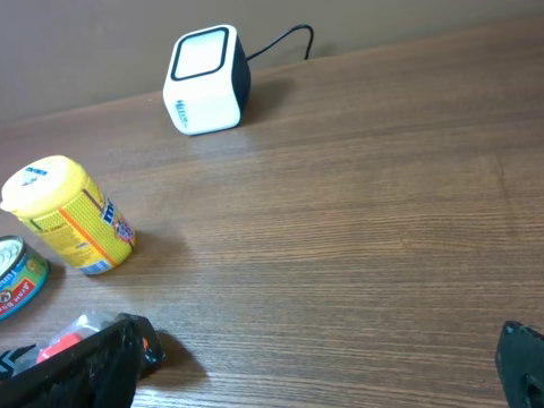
Question: how far forward along the approach axis is the yellow canister relative to the finger tips
Measure in centimeters. Digits only.
Answer: 16.7

Question: how far forward along the approach axis is the can at (5, 270) relative to the finger tips
Measure in centimeters. Digits only.
Answer: 17.4

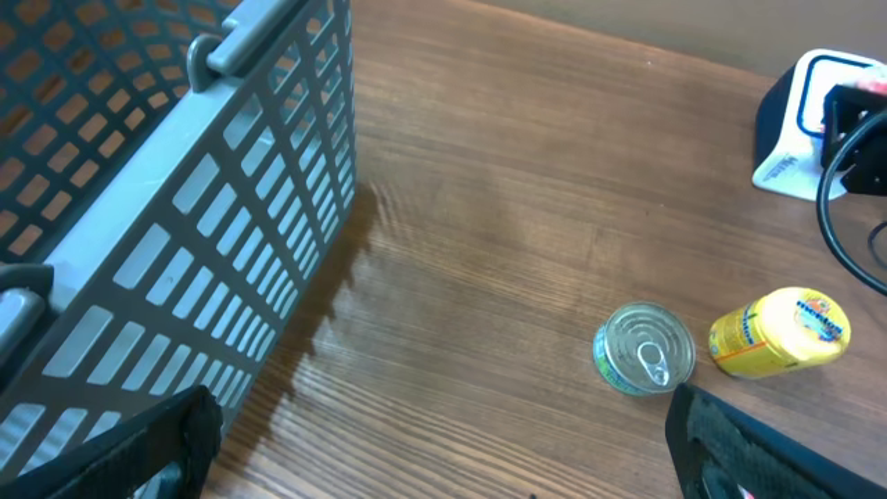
Question: how far forward along the approach axis is the can at (642, 348) relative to the finger tips
Measure in centimeters. Digits only.
Answer: 22.6

Question: how far forward along the approach axis is the yellow canister relative to the finger tips
Measure in centimeters. Digits only.
Answer: 18.9

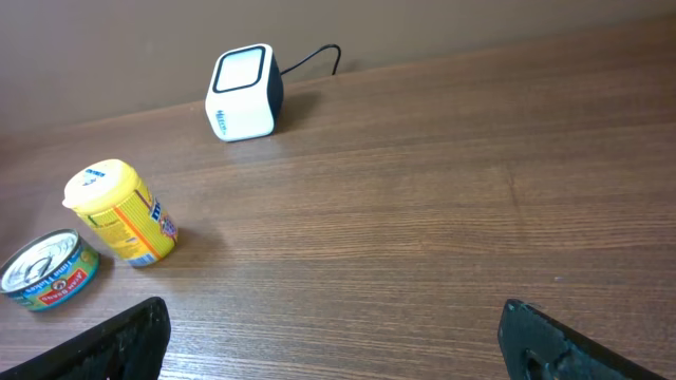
Question: how far forward along the approach axis is the yellow canister relative to the finger tips
Measure in centimeters. Digits only.
Answer: 17.4

Question: how far forward along the approach axis is the can at (48, 270) relative to the finger tips
Measure in centimeters. Digits only.
Answer: 17.2

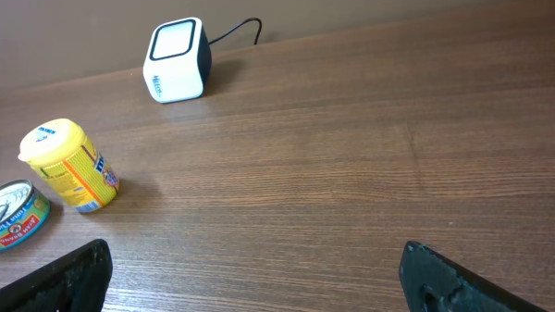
Question: how far forward along the approach axis is the can at (5, 216) relative to the finger tips
Measure in centimeters. Digits only.
Answer: 17.3

Question: how far forward along the approach axis is the yellow canister relative to the finger tips
Measure in centimeters. Digits only.
Answer: 17.4

